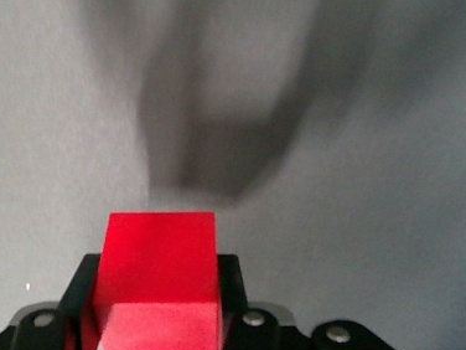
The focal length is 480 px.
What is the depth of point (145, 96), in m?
0.165
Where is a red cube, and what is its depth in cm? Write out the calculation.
Pixel: (158, 284)
Opposite edges: (93, 291), (219, 291)
Size in pixels = 219 - 93 = 126 px
Real size: about 3.5 cm
Depth = focal length * real size / size in pixels = 480 * 3.5 / 126 = 13.3 cm
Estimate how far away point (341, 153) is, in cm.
17.2
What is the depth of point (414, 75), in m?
0.152
